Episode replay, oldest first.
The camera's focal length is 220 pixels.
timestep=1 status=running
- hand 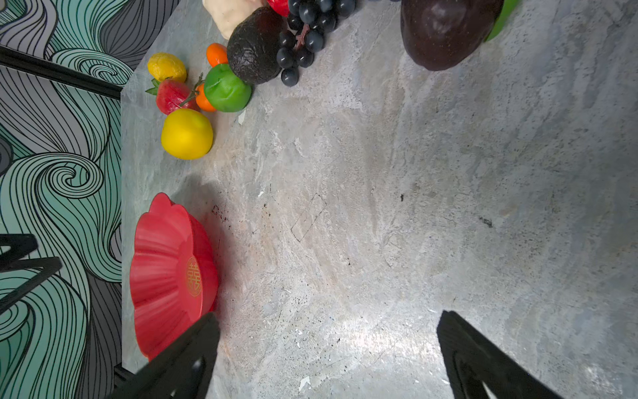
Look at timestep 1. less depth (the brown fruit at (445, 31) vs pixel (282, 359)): the brown fruit at (445, 31)
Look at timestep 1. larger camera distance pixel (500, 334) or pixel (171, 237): pixel (171, 237)
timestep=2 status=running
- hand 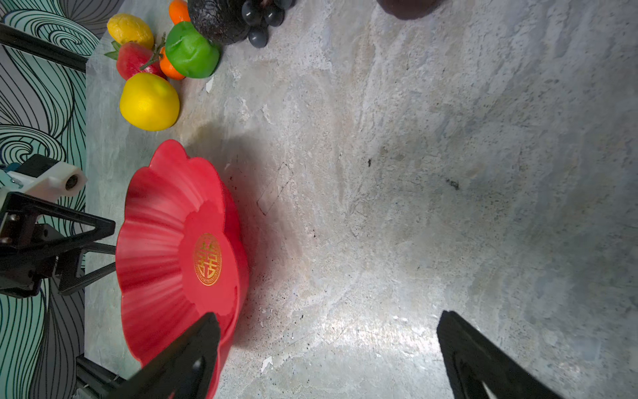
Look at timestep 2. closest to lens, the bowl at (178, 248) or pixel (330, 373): pixel (330, 373)
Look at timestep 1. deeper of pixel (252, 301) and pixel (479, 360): pixel (252, 301)
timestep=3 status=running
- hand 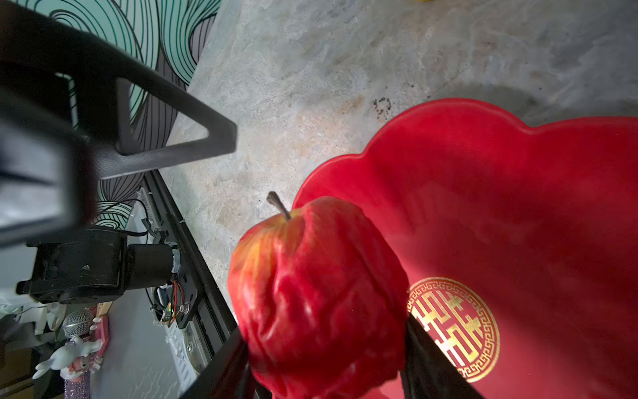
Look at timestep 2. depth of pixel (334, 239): 18.7 cm
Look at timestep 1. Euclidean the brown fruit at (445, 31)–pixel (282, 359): 31.5 cm
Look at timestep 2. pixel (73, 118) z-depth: 61.6 cm
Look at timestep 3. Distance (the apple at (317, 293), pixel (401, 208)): 12.0 cm
